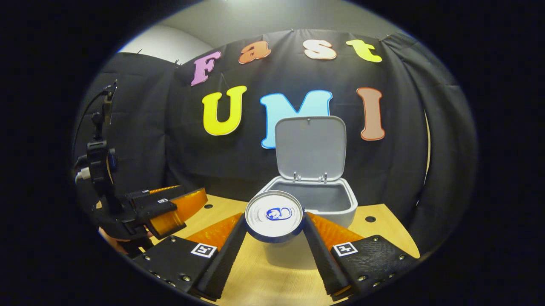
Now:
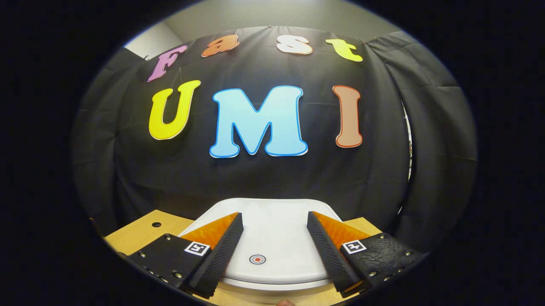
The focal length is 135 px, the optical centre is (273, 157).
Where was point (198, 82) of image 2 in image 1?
[245, 88]
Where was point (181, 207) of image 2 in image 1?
[232, 190]
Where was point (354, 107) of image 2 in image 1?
[376, 106]
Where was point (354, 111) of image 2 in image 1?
[376, 109]
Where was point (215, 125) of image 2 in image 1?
[265, 123]
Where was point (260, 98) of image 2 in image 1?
[298, 101]
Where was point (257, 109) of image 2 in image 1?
[297, 111]
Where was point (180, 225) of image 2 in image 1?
[230, 206]
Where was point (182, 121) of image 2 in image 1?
[236, 120]
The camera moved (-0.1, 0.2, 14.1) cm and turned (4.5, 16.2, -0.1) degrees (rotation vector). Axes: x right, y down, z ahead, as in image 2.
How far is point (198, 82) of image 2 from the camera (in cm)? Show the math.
Match in image 1: (245, 88)
Lens distortion: too large to triangulate
Depth ~ 43.3 cm
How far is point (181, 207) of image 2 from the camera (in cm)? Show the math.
Match in image 1: (232, 190)
Lens distortion: too large to triangulate
Depth ~ 49.3 cm
